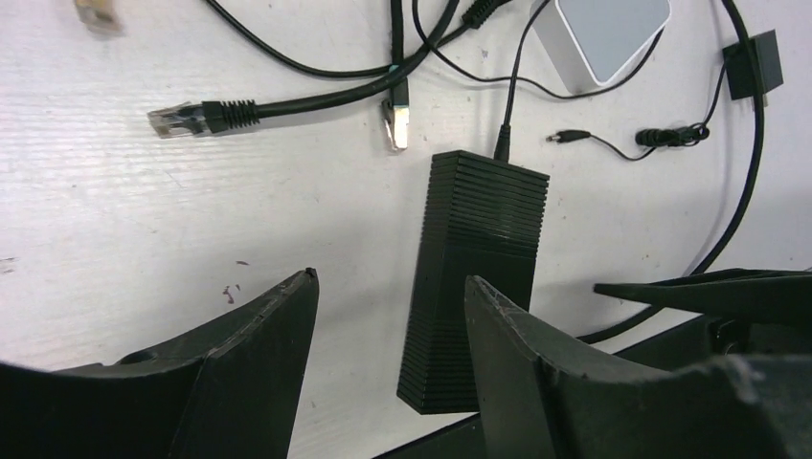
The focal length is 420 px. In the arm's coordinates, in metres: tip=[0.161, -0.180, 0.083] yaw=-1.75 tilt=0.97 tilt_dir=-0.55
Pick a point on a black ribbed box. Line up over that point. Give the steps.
Black ribbed box: at (485, 200)
Going straight down, the gripper lands at: (328, 266)
Gap right in the picture ≈ 0.078 m
Gap up in the picture ≈ 0.035 m
Picture right, in the arm's axes = (cos(yaw), sin(yaw)) = (cos(-1.75), sin(-1.75)) = (-0.178, -0.984)
Picture up, in the arm's axes = (-sin(yaw), cos(yaw)) = (0.984, -0.178)
Move = gap right * picture right + gap up * picture up = 0.078 * (-0.178, -0.984) + 0.035 * (0.984, -0.178) = (0.021, -0.083) m
Goal = tip + move = (0.161, -0.180) + (0.021, -0.083) = (0.182, -0.263) m
Length of the move = sqrt(0.021^2 + (-0.083)^2) = 0.086 m
Already lined up (within 0.02 m)? 0.086 >= 0.02, so no
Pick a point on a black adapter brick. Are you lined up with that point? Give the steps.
Black adapter brick: at (765, 40)
Going straight down, the gripper lands at: (328, 266)
Gap right in the picture ≈ 0.364 m
Gap up in the picture ≈ 0.181 m
Picture right, in the arm's axes = (cos(yaw), sin(yaw)) = (cos(-1.75), sin(-1.75)) = (-0.178, -0.984)
Picture up, in the arm's axes = (-sin(yaw), cos(yaw)) = (0.984, -0.178)
Move = gap right * picture right + gap up * picture up = 0.364 * (-0.178, -0.984) + 0.181 * (0.984, -0.178) = (0.113, -0.390) m
Goal = tip + move = (0.161, -0.180) + (0.113, -0.390) = (0.274, -0.570) m
Length of the move = sqrt(0.113^2 + (-0.390)^2) = 0.406 m
Lined up (within 0.02 m)? 0.406 >= 0.02, so no
